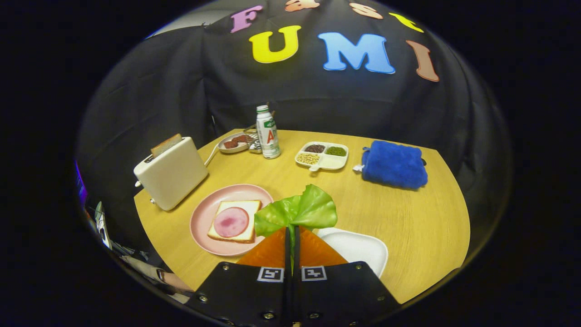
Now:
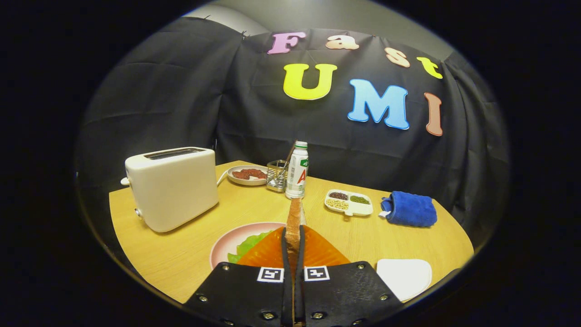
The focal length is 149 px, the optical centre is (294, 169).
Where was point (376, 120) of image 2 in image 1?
[356, 66]
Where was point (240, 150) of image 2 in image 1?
[234, 119]
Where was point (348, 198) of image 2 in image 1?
[324, 150]
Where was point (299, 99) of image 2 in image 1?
[271, 63]
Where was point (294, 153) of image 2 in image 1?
[258, 117]
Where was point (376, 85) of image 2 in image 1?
[347, 35]
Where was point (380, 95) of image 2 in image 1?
[354, 43]
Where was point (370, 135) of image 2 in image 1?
[352, 82]
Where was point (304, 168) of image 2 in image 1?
[269, 128]
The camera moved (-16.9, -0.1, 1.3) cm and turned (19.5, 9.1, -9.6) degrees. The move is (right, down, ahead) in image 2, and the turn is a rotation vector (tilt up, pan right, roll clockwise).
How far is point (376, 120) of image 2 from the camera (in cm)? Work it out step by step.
Match in image 1: (356, 66)
Lens distortion: too large to triangulate
Estimated depth: about 64.7 cm
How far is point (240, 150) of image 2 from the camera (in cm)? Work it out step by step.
Match in image 1: (234, 119)
Lens distortion: too large to triangulate
Estimated depth: about 92.8 cm
